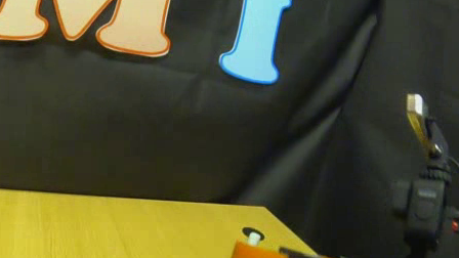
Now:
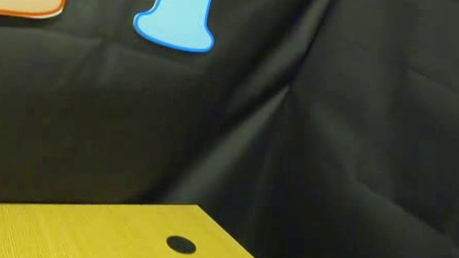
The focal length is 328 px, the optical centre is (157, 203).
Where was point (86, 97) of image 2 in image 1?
[186, 118]
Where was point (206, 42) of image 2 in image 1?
[273, 75]
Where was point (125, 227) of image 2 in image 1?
[210, 220]
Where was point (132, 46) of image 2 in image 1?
[219, 80]
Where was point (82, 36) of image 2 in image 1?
[183, 71]
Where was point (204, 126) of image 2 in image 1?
[273, 141]
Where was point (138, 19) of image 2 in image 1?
[223, 59]
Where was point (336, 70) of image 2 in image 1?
[377, 94]
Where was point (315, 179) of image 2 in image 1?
[361, 185]
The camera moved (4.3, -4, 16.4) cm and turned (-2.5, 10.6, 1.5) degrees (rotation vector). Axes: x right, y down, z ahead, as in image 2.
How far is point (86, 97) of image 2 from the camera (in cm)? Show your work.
Same point in image 1: (186, 118)
Lens distortion: too large to triangulate
Depth by eye: about 47.0 cm
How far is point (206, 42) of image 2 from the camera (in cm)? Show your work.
Same point in image 1: (273, 75)
Lens distortion: too large to triangulate
Depth by eye: about 49.5 cm
